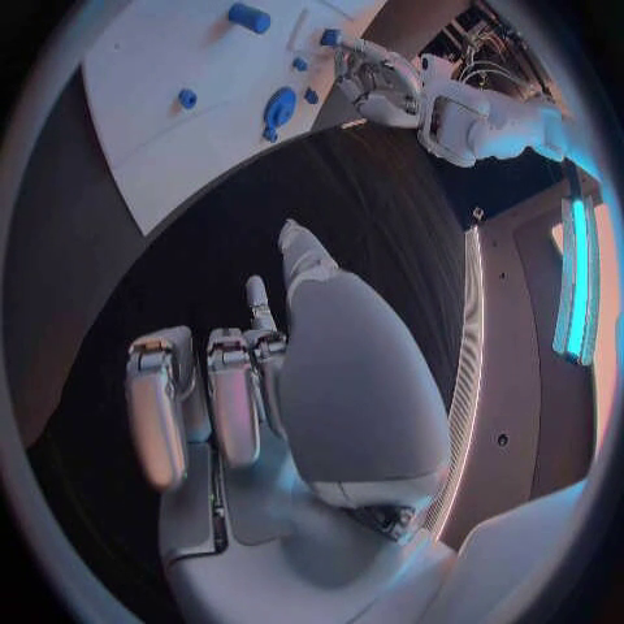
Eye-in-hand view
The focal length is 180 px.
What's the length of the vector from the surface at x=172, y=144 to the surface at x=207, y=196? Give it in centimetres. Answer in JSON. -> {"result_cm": 13.2}
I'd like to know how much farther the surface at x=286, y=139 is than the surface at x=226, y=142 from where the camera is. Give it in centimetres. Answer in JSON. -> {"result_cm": 11.4}
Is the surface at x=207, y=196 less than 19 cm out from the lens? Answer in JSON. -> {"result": false}
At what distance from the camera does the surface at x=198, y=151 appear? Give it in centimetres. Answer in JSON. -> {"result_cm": 15.6}
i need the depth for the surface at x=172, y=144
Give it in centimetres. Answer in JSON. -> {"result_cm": 11.6}
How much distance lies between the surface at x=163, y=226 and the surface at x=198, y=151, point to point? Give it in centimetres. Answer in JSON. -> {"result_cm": 10.7}
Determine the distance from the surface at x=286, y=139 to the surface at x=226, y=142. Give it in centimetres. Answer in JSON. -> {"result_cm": 16.7}
